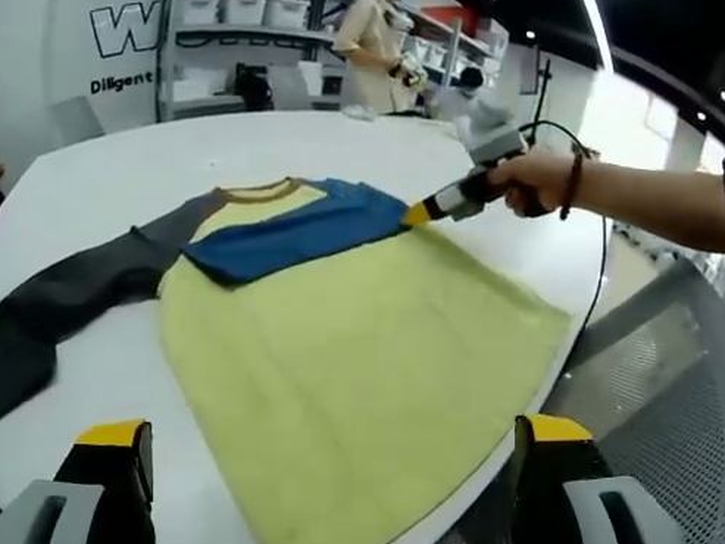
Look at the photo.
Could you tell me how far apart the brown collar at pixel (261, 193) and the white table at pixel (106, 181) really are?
31.4 centimetres.
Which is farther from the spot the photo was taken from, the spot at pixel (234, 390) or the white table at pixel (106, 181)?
The white table at pixel (106, 181).
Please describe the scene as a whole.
A long-sleeved shirt with a yellow-green body lies on a large white table, with its blue sleeve folded across the chest and its dark grey sleeve stretched out to the side. A hand on the right holds a device with a yellow tip against the garment, while two yellow-tipped gripper fingers appear at the bottom of the view. In the background there are people and shelves holding white containers.
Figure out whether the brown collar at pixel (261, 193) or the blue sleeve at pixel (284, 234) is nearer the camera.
The blue sleeve.
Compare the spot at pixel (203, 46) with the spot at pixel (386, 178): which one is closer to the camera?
The spot at pixel (386, 178).
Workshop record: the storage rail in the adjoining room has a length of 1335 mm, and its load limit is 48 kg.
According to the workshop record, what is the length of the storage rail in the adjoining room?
1335 mm
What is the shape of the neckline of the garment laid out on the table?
The neckline is rounded.
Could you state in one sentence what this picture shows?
The picture shows a multicoloured long-sleeved shirt being folded on a white table with a hand-held gripping device.
